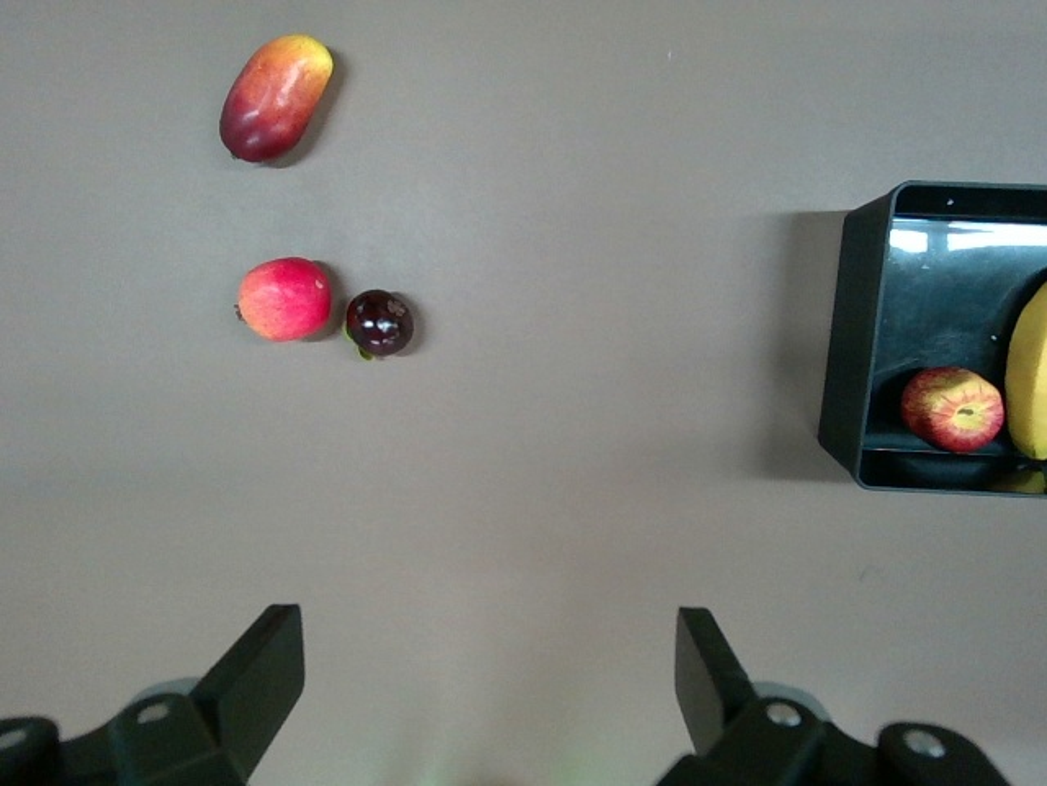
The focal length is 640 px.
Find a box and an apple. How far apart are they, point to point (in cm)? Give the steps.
Box: at (943, 261), depth ≈ 57.3 cm
Apple: at (951, 405), depth ≈ 53.1 cm
Offset across the image ≈ 13.2 cm
Depth offset = 57.3 − 53.1 = 4.2 cm
Total distance = √(offset across the image² + depth offset²) = √(13.2² + 4.2²) = 13.9 cm
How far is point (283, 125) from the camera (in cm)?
54.2
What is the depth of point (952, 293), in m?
0.578
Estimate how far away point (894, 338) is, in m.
0.588
